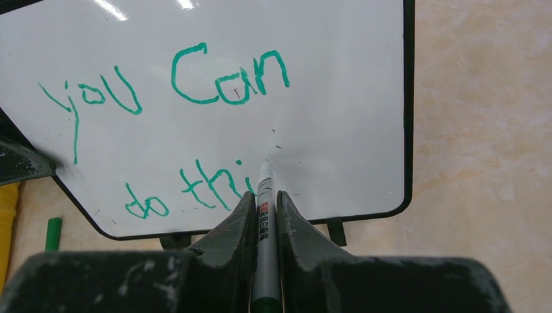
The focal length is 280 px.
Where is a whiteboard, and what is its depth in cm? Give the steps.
Position in the image: (165, 92)
Endpoints: (10, 119), (403, 119)
Apparent size = 403 - 10 = 393 px
True size ≈ 29.8 cm
Distance = focal length × true size / apparent size = 280 × 29.8 / 393 = 21.2 cm
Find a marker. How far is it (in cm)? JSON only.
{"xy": [267, 290], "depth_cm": 7.6}
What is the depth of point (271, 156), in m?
0.218
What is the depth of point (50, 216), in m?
0.344
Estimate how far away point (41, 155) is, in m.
0.231
